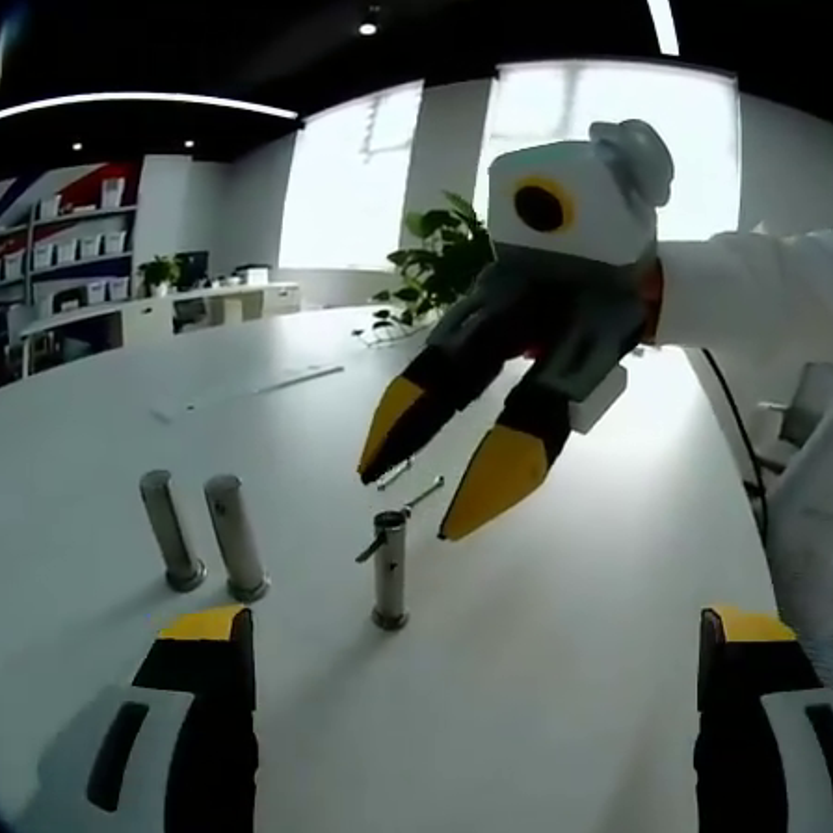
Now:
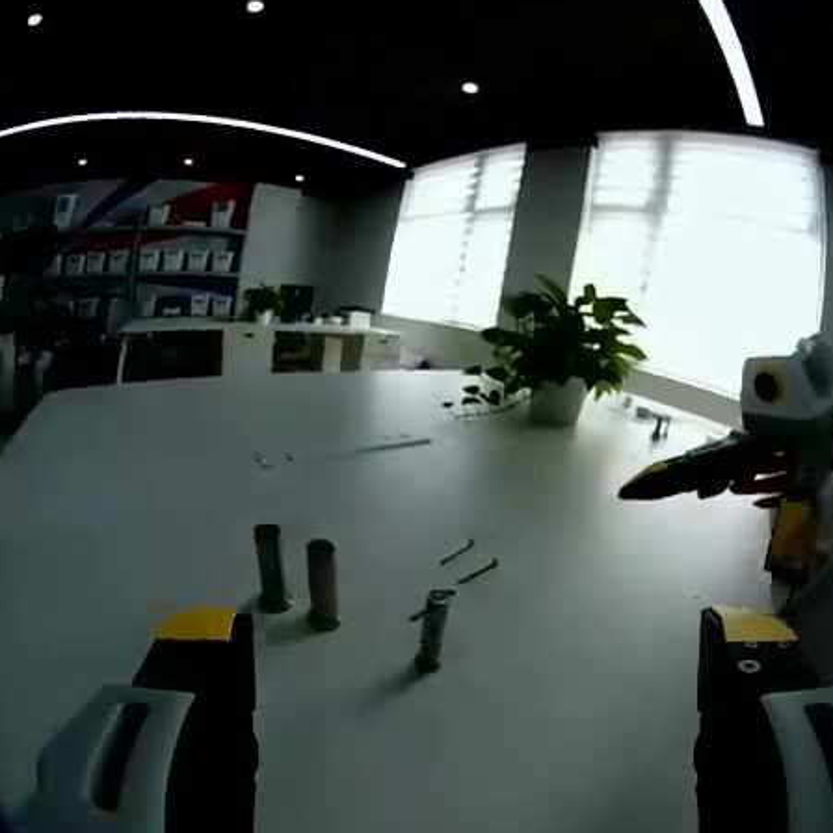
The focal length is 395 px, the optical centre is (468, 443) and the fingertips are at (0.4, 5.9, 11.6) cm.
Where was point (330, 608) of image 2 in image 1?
[252, 571]
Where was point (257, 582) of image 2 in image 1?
[159, 557]
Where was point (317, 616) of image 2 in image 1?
[237, 586]
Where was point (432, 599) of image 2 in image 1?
[382, 526]
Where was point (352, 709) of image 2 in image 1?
[314, 685]
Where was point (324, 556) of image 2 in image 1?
[230, 500]
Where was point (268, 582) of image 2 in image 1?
[171, 554]
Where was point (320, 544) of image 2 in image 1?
[220, 482]
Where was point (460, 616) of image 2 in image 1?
[417, 548]
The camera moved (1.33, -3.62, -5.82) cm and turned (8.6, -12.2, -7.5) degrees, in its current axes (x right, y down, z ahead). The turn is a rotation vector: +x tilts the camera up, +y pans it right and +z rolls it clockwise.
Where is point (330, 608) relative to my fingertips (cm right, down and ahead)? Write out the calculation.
Same point in image 1: (252, 571)
Lens distortion: too large to triangulate
Depth by eye ≈ 24.1 cm
Right of the camera ≈ -9.5 cm
Down from the camera ≈ 11.3 cm
Offset = (right, down, depth) - fingertips = (-9.5, 11.3, 24.1) - (0.4, 5.9, 11.6) = (-9.9, 5.4, 12.5) cm
Between the fingers? no
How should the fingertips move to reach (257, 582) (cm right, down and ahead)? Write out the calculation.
Same point in image 1: (159, 557)
Lens distortion: too large to triangulate
Depth by eye ≈ 26.8 cm
Right of the camera ≈ -16.9 cm
Down from the camera ≈ 11.1 cm
Offset = (right, down, depth) - fingertips = (-16.9, 11.1, 26.8) - (0.4, 5.9, 11.6) = (-17.3, 5.2, 15.2) cm
Between the fingers? no
